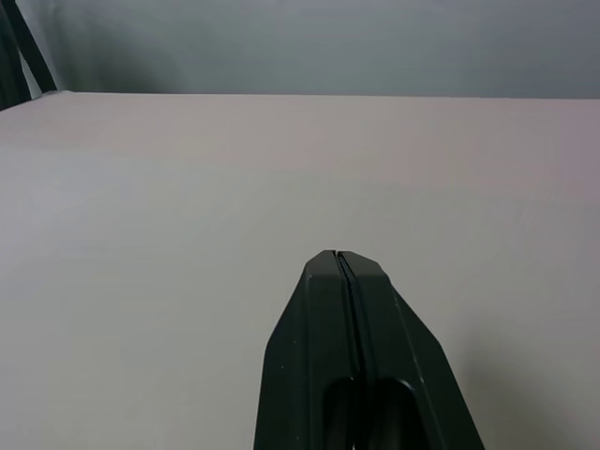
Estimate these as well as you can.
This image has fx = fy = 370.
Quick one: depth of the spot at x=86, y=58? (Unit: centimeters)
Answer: The estimated depth of the spot at x=86, y=58 from the camera is 87.0 centimeters.
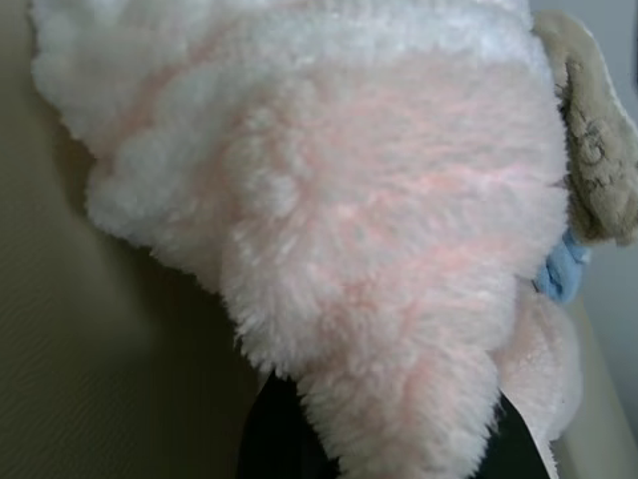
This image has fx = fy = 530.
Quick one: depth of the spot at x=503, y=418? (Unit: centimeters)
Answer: The estimated depth of the spot at x=503, y=418 from the camera is 6.2 centimeters.
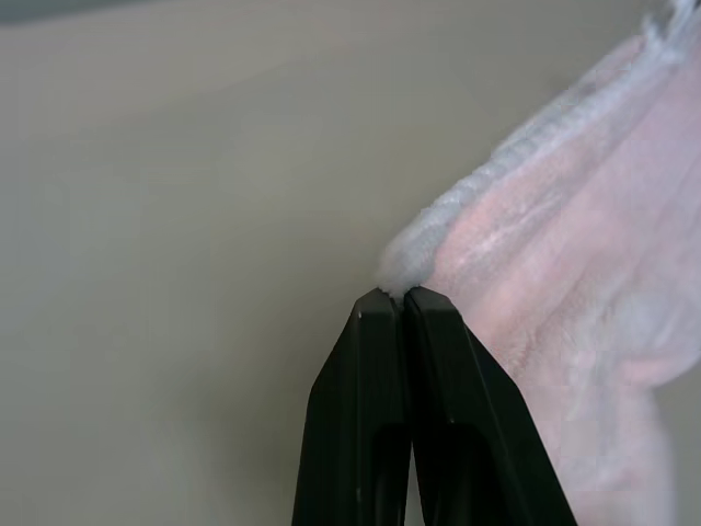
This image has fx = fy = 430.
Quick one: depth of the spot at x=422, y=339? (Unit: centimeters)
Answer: The estimated depth of the spot at x=422, y=339 from the camera is 7.0 centimeters.
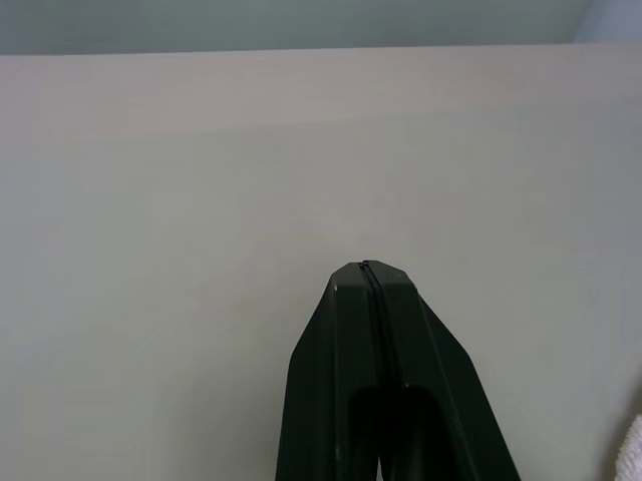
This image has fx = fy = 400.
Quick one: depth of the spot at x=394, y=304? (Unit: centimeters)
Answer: The estimated depth of the spot at x=394, y=304 from the camera is 7.0 centimeters.
